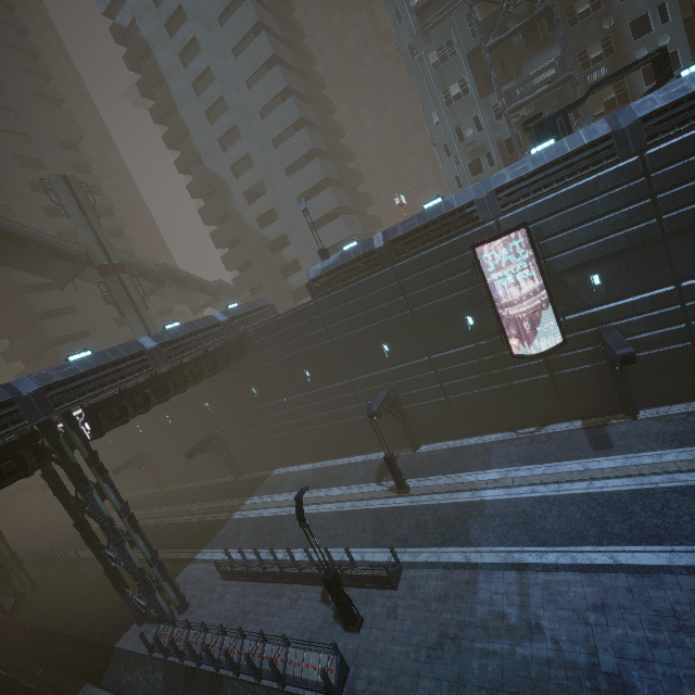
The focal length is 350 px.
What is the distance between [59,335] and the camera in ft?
122

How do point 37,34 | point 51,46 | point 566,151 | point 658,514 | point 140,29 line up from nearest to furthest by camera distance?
point 658,514
point 566,151
point 140,29
point 37,34
point 51,46

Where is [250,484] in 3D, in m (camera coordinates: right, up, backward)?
(-8.33, -11.77, -29.78)

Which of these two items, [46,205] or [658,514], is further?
[46,205]

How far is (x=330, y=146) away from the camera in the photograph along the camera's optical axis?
125 feet

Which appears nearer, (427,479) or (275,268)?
(427,479)

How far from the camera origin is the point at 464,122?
28750 millimetres

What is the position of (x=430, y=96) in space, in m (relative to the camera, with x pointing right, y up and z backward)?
(7.00, 21.19, -29.30)

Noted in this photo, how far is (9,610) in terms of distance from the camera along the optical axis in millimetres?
25828

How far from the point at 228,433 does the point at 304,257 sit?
20.1 metres

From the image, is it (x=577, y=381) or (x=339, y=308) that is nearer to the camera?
(x=577, y=381)

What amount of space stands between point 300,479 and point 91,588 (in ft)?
53.1

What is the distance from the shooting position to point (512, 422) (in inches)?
828

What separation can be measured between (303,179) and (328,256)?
15.3 meters

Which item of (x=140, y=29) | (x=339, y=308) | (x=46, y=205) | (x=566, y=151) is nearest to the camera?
(x=566, y=151)

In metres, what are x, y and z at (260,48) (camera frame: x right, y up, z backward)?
(-8.33, 28.52, -33.12)

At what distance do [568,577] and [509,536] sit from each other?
2.58 m

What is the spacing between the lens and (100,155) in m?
69.0

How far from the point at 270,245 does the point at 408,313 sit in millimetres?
24522

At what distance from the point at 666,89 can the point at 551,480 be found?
17414 mm

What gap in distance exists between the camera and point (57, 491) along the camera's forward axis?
17328 millimetres

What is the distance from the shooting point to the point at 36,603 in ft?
85.4

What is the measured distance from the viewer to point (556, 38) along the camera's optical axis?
23.9m
